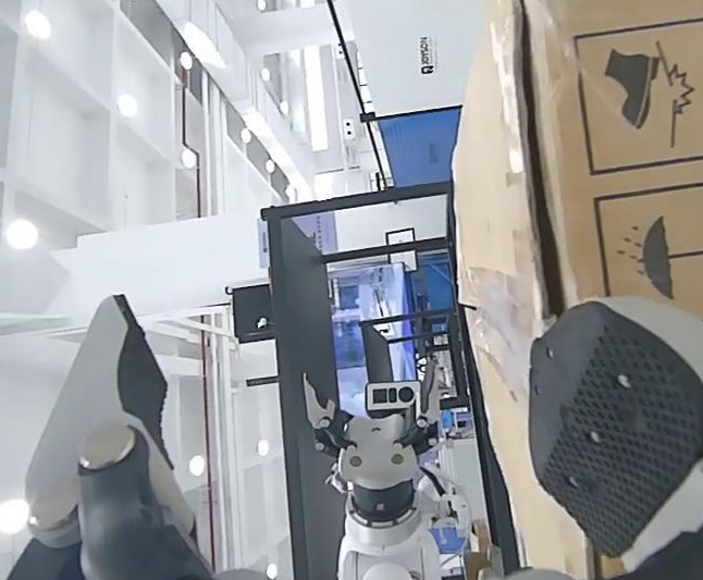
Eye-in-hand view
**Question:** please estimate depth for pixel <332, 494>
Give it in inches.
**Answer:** 39.6 in.

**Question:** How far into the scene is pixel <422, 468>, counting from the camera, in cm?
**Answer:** 52.1 cm.

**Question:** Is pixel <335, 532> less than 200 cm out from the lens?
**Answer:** Yes.

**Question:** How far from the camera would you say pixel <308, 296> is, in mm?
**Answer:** 1085 mm.

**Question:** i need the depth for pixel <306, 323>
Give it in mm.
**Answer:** 1048 mm.

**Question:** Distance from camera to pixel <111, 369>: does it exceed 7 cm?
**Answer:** Yes.

